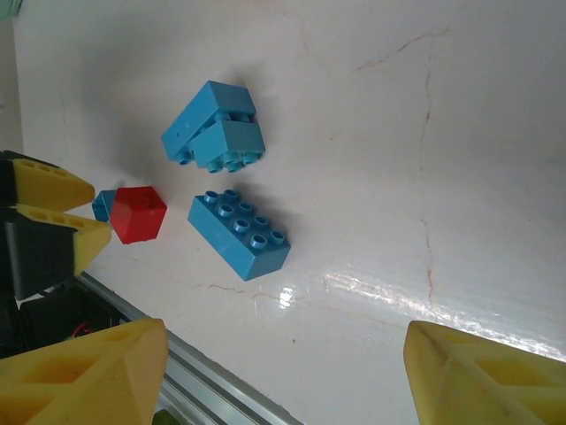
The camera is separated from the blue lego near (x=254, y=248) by 20 cm.
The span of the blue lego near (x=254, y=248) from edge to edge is 3 cm.
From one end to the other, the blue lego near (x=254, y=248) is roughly 7 cm.
